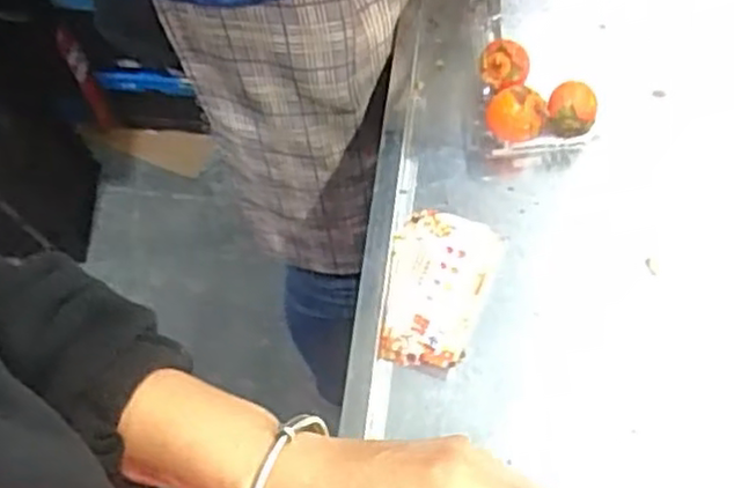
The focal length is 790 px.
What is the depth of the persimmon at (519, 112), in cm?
62.2
